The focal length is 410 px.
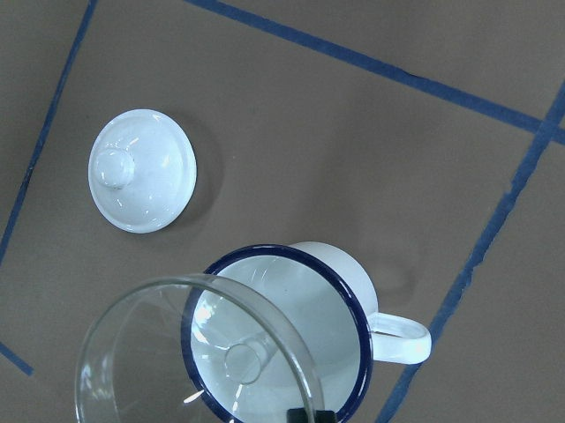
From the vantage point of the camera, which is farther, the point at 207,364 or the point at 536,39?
the point at 536,39

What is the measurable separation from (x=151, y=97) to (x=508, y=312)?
330 millimetres

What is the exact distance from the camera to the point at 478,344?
28.1 centimetres

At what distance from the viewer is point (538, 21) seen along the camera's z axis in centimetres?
26.5

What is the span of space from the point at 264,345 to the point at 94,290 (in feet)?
0.802

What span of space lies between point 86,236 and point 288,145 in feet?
0.708

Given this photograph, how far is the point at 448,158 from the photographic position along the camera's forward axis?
284 mm

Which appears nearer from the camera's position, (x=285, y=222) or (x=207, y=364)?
(x=207, y=364)

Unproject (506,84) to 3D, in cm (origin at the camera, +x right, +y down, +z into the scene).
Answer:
(14.9, -8.6, 27.2)

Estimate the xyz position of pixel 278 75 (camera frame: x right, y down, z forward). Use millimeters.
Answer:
(-3, -109, 324)

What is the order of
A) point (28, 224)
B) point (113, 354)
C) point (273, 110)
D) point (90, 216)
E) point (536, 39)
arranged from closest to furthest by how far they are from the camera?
point (113, 354) < point (536, 39) < point (273, 110) < point (90, 216) < point (28, 224)

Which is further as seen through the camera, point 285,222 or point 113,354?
point 285,222

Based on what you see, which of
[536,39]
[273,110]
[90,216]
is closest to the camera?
[536,39]

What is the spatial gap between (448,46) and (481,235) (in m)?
0.133

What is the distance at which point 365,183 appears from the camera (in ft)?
0.997

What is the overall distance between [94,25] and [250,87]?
0.578 feet

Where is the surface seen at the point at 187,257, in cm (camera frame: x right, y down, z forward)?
(-8.2, 3.9, 35.5)

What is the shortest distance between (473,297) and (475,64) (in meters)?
0.159

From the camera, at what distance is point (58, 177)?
0.401m

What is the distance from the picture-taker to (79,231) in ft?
1.291

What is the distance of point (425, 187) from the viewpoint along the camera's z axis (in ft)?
0.952

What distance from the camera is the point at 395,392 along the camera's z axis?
299 millimetres

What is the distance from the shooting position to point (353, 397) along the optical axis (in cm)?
21.3
